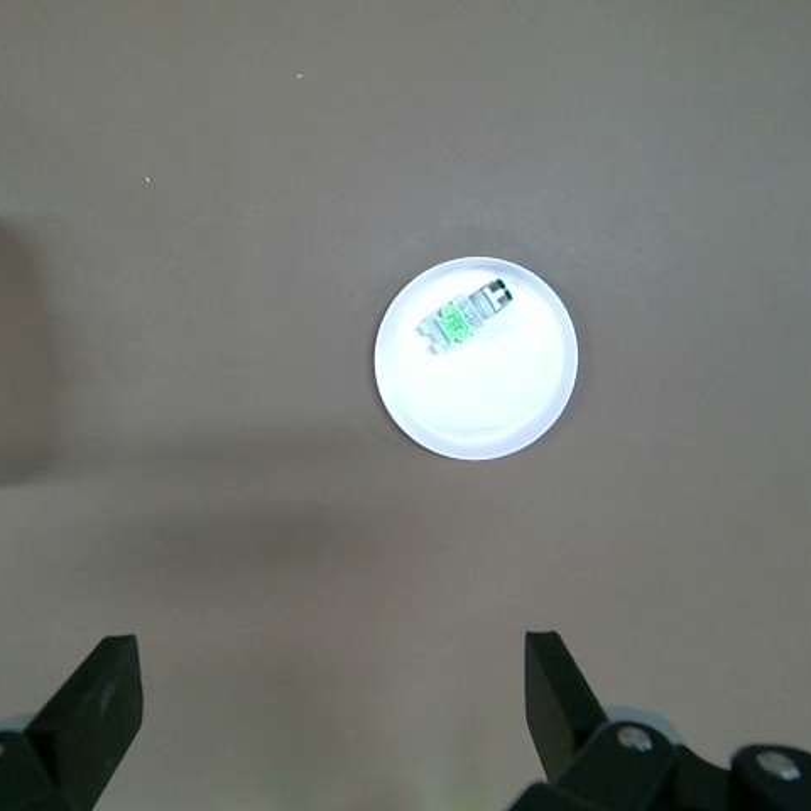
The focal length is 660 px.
Input: How far above or below the gripper's pointing line is the green-and-white component in the wrist camera image?
(A) down 87 mm (B) up 87 mm
Output: B
Input: Left or right: where is the green-and-white component relative to the jaws?
(A) right (B) left
Output: A
Input: How far does the hand have to reach forward to get level with the green-and-white component?
(A) 135 mm (B) 427 mm (C) 290 mm (D) 198 mm
Output: B
